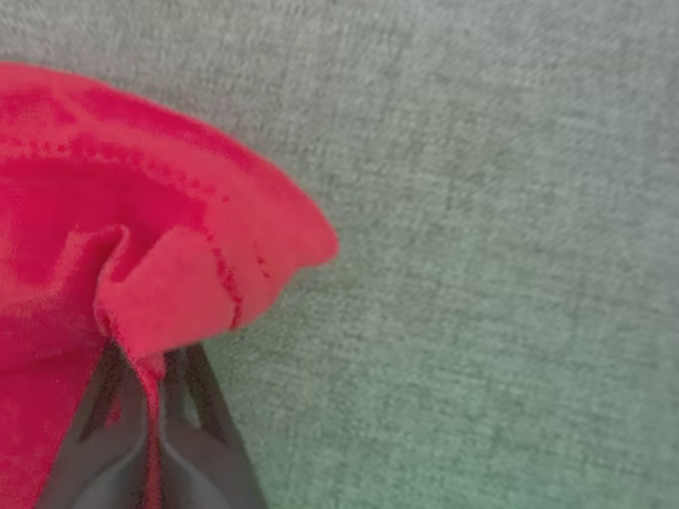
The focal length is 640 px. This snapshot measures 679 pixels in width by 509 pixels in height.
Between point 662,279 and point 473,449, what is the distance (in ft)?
0.137

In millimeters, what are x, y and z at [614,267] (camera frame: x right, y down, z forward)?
(43, 2, 123)

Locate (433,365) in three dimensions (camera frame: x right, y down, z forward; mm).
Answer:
(15, 18, 117)

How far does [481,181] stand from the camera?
0.121 m

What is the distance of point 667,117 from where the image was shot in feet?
0.417

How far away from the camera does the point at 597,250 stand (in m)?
0.123

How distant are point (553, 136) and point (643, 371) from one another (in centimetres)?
4.1

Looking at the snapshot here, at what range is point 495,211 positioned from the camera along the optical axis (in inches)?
4.75

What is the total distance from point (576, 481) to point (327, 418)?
0.040 metres

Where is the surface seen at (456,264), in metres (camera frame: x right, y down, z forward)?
(0.019, 0.002, 0.119)

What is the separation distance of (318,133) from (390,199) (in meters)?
0.017

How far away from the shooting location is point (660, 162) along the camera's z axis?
0.126 m

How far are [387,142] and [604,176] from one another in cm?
3.6

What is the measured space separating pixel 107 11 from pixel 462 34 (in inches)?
2.52

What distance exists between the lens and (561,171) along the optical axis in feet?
0.404

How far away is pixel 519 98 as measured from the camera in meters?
0.123

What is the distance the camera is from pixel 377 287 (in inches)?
4.57

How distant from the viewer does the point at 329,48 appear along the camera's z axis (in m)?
0.119
